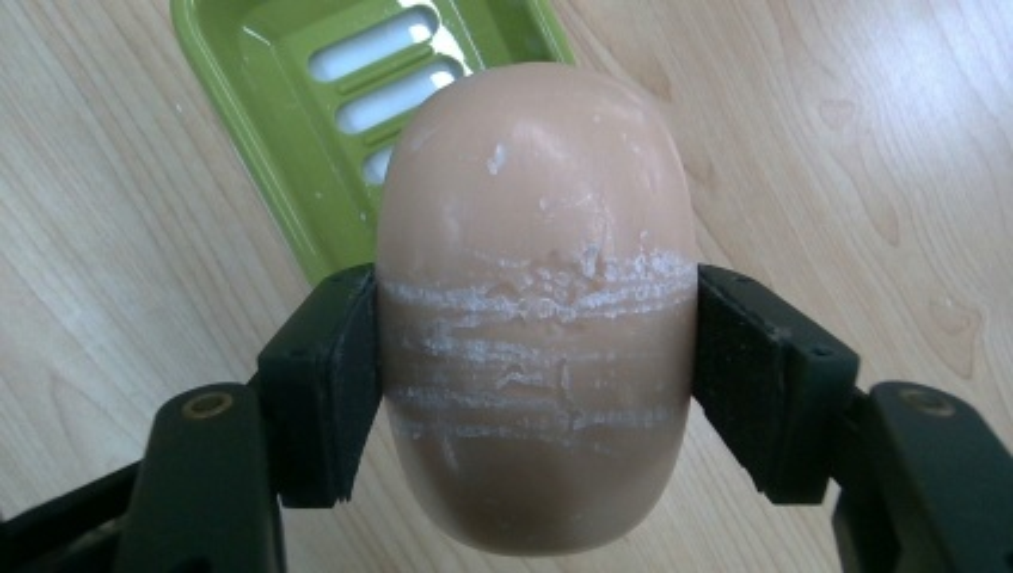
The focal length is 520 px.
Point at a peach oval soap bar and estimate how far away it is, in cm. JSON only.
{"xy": [536, 249], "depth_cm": 7.1}
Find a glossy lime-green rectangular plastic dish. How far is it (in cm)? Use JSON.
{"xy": [318, 70], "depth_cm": 16.0}
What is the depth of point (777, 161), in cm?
19.2
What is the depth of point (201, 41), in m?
0.128
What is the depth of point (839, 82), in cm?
19.4
